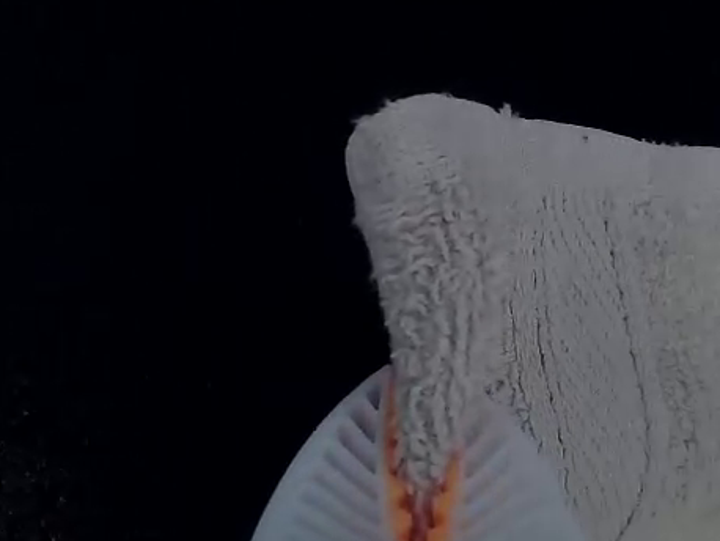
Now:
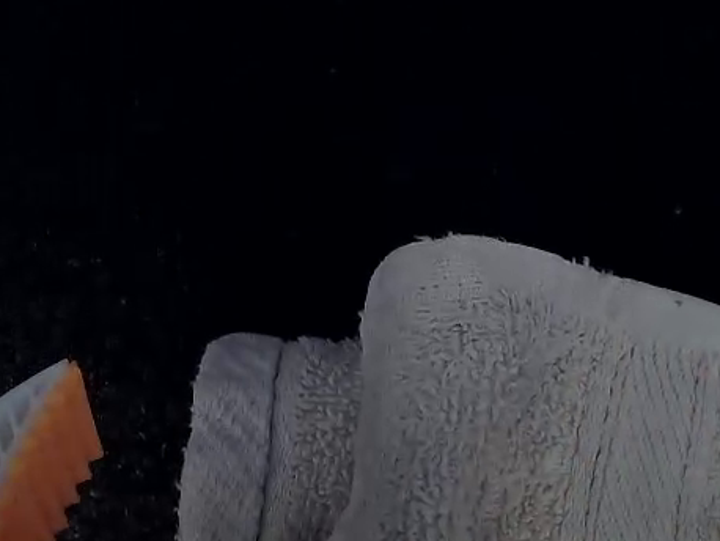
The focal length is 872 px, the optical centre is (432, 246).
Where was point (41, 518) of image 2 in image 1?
on the gripper
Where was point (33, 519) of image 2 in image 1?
on the gripper
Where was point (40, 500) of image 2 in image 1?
on the gripper
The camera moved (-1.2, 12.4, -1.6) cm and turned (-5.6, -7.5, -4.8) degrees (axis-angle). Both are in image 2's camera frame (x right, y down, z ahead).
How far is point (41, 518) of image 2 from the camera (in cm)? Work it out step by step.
Same point in image 1: it moves with the camera, so can't triangulate
Estimated depth ≈ 10.1 cm
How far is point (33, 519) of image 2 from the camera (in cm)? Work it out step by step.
Same point in image 1: it moves with the camera, so can't triangulate
Estimated depth ≈ 9.8 cm
